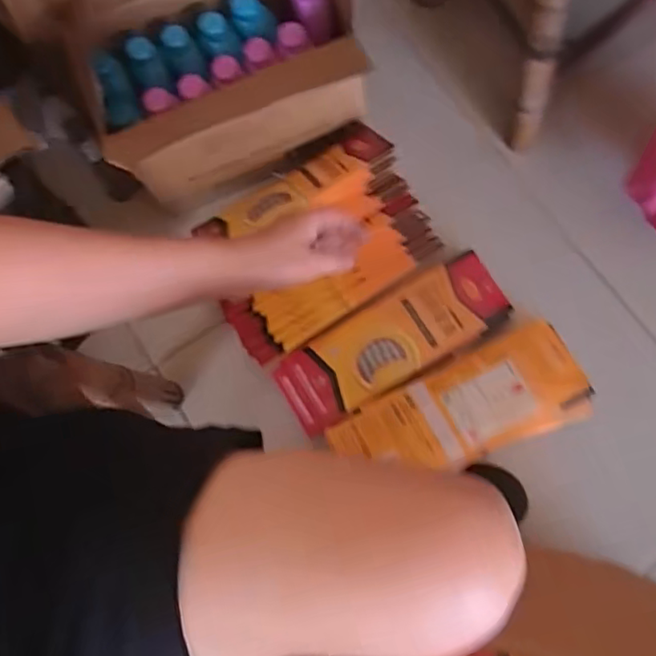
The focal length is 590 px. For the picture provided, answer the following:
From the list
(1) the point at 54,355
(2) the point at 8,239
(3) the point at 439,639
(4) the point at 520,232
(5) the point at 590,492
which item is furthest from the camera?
(4) the point at 520,232

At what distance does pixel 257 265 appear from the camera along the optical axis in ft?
1.48

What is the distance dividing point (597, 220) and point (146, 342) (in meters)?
0.68

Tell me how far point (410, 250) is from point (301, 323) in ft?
0.58

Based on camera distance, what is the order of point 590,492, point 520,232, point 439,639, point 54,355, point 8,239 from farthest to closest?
point 520,232
point 590,492
point 54,355
point 8,239
point 439,639

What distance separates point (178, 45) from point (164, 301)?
48.5 centimetres

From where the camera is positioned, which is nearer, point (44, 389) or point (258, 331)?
point (44, 389)

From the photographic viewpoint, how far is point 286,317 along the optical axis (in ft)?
2.63

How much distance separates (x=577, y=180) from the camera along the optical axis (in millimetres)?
864

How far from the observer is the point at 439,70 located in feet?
3.44

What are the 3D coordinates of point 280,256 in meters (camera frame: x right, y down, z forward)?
(-0.035, -0.053, 0.458)

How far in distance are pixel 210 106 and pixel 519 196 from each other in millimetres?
477

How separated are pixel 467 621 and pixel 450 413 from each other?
0.38 m

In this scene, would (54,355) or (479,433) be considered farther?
(479,433)

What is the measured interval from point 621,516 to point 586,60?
2.149ft

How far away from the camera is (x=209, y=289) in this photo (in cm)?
44.4

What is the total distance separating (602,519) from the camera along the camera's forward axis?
763 mm

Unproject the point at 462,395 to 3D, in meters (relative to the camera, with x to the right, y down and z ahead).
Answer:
(0.160, 0.081, 0.689)

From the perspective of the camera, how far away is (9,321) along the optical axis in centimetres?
36.8

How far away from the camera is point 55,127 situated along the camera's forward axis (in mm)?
997

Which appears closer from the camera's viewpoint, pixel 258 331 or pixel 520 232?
pixel 258 331

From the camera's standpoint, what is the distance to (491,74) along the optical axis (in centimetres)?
99.6

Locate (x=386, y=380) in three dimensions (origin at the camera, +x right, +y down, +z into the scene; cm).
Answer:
(7.8, 7.0, 77.1)
